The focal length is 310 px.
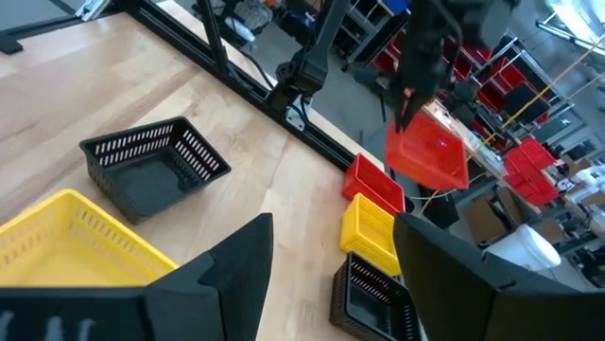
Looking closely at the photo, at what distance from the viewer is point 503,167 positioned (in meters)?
2.621

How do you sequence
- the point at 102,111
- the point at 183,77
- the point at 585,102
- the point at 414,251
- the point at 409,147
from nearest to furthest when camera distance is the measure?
the point at 414,251, the point at 102,111, the point at 409,147, the point at 183,77, the point at 585,102

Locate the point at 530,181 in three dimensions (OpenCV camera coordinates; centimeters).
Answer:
(192.2, 7.9, 257.2)

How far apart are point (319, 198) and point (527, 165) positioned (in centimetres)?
262.4

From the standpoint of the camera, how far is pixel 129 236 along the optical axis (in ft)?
0.966

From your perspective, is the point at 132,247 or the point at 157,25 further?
the point at 157,25

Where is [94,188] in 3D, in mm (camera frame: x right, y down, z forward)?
(-249, 19, 358)

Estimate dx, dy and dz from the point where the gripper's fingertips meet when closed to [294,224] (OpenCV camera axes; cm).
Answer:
(-2.8, 7.3, 42.4)

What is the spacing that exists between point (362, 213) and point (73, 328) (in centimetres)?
62.2

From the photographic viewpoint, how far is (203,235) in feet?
1.351

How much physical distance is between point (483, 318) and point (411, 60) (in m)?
0.442

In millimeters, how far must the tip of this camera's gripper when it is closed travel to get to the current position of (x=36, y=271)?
317

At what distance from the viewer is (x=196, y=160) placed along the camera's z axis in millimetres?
455

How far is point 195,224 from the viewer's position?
413 millimetres

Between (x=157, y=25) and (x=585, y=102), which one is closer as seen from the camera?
(x=157, y=25)

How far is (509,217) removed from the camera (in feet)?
10.830

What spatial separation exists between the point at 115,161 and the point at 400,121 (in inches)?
16.41

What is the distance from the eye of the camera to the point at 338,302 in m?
0.445

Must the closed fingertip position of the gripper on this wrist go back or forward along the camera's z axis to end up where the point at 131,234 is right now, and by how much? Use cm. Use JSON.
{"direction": "forward", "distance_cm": 18.7}

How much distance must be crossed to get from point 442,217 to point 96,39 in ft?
10.010

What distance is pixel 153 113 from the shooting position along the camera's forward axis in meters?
0.489

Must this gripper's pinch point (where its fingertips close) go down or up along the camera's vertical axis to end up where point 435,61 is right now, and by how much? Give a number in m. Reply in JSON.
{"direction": "up", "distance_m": 0.172}

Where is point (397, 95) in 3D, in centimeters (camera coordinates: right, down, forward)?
(14.3, -11.8, 46.9)

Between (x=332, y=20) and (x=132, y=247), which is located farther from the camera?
(x=332, y=20)

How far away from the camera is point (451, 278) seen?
71 millimetres

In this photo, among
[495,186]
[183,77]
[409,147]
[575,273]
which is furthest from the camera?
[575,273]

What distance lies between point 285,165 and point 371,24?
151.11 inches
